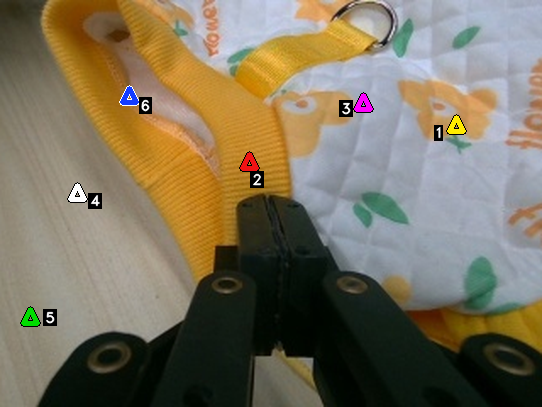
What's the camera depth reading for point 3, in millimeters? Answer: That's 104 mm.
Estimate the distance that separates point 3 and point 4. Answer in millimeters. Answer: I get 114 mm.
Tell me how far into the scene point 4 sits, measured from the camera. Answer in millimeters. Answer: The depth is 143 mm.
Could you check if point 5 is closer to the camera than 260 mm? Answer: Yes
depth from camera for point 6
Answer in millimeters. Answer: The camera is 128 mm from point 6.
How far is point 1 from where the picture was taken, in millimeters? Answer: Maybe 112 mm.
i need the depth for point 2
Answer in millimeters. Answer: It's 98 mm away.
